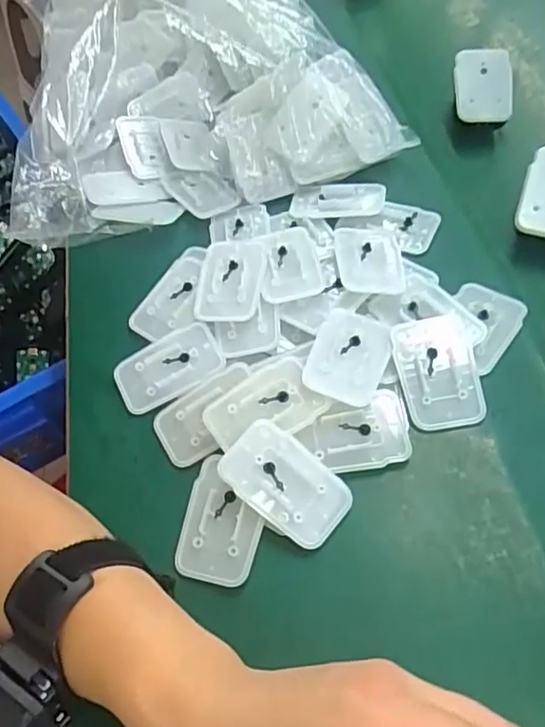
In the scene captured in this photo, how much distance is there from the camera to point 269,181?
18.52 inches

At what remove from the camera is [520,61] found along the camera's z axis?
556 millimetres

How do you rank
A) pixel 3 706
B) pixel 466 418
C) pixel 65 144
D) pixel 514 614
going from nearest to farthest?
pixel 3 706 → pixel 514 614 → pixel 466 418 → pixel 65 144

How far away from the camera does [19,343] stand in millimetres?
593

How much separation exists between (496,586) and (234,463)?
14.5 cm

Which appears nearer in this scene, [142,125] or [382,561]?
[382,561]

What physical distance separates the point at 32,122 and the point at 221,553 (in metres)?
0.380

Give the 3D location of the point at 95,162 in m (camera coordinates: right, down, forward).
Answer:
(-0.144, -0.161, 0.489)

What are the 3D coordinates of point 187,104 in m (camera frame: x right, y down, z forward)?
(-0.072, -0.215, 0.510)

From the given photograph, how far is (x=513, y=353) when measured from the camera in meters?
0.383

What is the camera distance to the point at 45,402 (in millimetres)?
539

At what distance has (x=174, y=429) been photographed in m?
0.367

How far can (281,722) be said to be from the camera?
0.191 meters

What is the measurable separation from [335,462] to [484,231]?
208mm

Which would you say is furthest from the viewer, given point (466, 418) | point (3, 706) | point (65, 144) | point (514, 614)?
point (65, 144)

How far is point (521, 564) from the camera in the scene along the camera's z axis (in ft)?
1.021

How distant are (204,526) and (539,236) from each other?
0.943 ft

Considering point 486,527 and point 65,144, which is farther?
point 65,144

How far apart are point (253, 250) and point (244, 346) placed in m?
0.072

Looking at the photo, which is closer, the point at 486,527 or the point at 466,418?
the point at 486,527

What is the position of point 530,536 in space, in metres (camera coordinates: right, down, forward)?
(0.131, 0.089, 0.318)

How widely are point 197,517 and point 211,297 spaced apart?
148mm

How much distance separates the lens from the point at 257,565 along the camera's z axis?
1.043 ft
